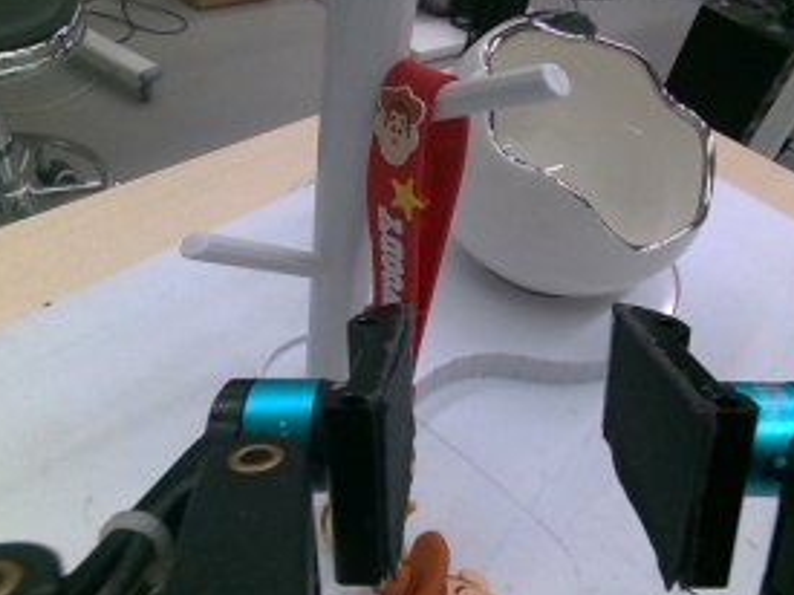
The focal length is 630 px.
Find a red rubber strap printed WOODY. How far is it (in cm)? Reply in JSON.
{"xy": [417, 148], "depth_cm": 14.4}
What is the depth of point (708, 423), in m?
0.072
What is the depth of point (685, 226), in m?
0.269
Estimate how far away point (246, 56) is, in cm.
173.2
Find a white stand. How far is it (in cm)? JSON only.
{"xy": [371, 15], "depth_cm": 13.8}
